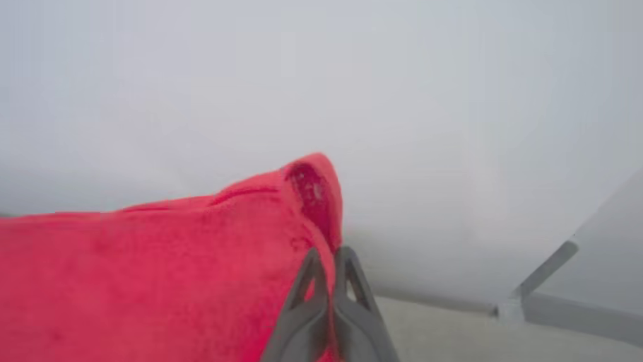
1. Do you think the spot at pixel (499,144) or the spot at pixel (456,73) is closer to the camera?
The spot at pixel (456,73).
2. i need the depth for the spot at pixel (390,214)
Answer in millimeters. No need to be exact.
357 mm.
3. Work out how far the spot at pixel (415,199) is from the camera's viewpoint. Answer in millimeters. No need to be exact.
338 mm.
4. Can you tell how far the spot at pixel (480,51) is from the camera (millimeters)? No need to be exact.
232 mm.
